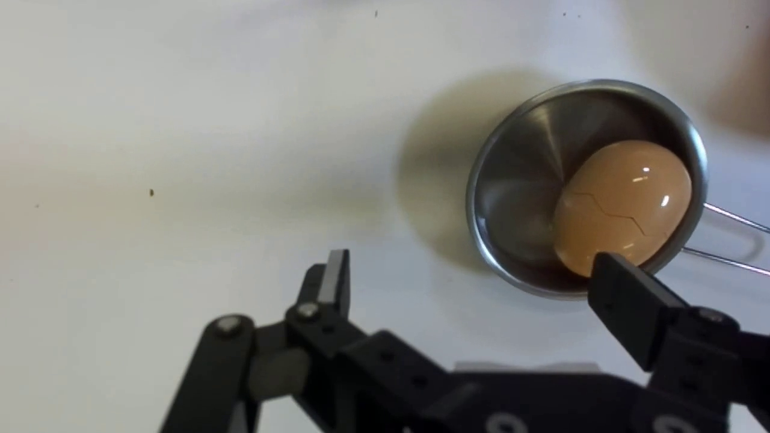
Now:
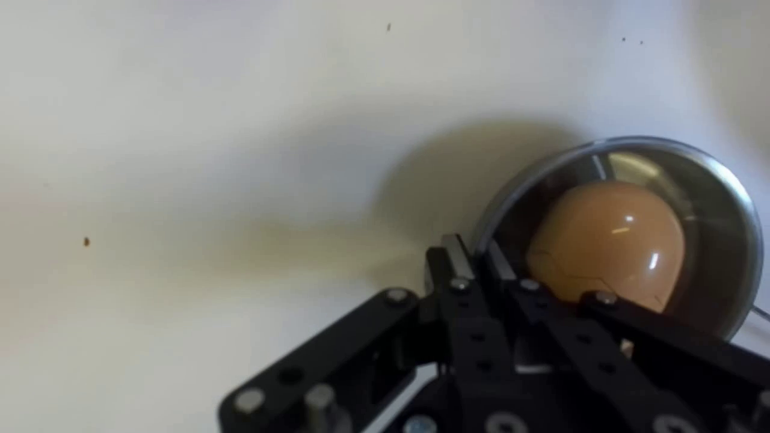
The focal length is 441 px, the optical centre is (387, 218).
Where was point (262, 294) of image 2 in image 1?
[287, 231]
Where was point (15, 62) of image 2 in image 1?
[93, 53]
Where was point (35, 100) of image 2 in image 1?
[108, 82]
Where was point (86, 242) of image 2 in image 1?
[151, 193]
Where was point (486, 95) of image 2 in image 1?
[457, 65]
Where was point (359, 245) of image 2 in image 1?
[361, 189]
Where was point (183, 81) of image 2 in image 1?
[220, 63]
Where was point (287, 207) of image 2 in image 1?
[304, 161]
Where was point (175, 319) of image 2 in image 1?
[221, 252]
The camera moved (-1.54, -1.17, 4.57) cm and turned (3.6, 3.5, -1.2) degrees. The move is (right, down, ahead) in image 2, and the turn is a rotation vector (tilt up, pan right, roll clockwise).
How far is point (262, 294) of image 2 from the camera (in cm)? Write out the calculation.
Match in image 1: (287, 231)
Lens distortion: small
Without the rotation = (287, 231) rotated by (-3.6, -3.5, 1.2) degrees = (257, 257)
Disparity in y = 257 - 294 = -37 px
Pixels from centre = 257 - 218 = 39 px
Depth = (focal length * move down - pixels from centre * move ahead) / disparity = (441 * (-1.17) - 39 * 4.57) / (-37) = (-515.97 - 178.23) / (-37) = -694.2 / (-37) = 18.8 cm
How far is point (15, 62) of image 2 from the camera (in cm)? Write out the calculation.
Match in image 1: (93, 53)
Lens distortion: small
Without the rotation = (93, 53) rotated by (-3.6, -3.5, 1.2) degrees = (63, 71)
Disparity in x = 63 - 15 = 48 px
Pixels from centre = 63 - 387 = -324 px
Depth = (focal length * move right - pixels from centre * move ahead) / disparity = (441 * (-1.54) - (-324) * 4.57) / 48 = (-679.14 - (-1480.68)) / 48 = 801.54 / 48 = 16.7 cm
